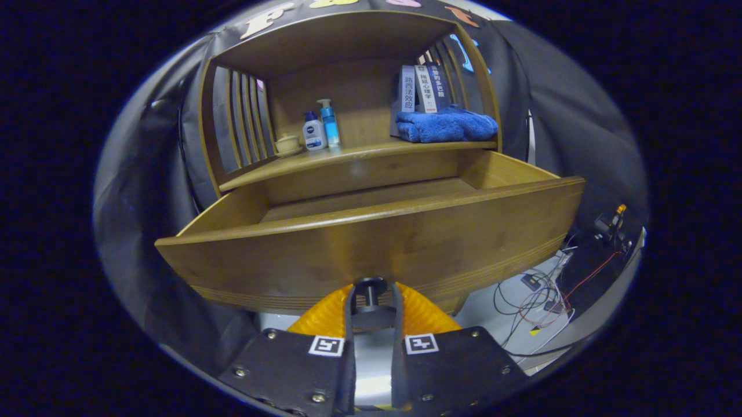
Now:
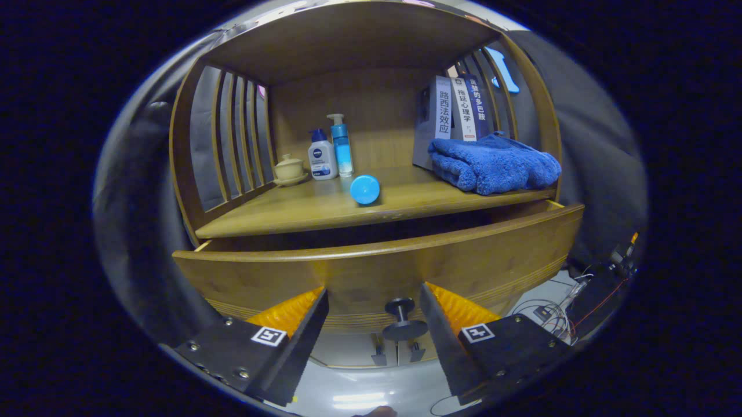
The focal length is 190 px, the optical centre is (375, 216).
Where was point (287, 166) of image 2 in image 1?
[286, 141]
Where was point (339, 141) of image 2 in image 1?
[328, 120]
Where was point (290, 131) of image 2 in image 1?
[286, 114]
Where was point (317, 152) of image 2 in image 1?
[310, 128]
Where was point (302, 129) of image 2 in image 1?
[297, 112]
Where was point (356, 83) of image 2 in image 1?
[340, 73]
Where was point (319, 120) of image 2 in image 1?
[310, 104]
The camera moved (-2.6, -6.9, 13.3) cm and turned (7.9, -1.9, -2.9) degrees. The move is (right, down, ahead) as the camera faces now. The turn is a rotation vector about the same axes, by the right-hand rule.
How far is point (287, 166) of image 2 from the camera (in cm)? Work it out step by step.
Match in image 1: (286, 141)
Lens distortion: too large to triangulate
Depth by eye: about 40.8 cm
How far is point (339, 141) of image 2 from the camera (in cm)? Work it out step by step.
Match in image 1: (328, 120)
Lens distortion: too large to triangulate
Depth by eye: about 42.3 cm
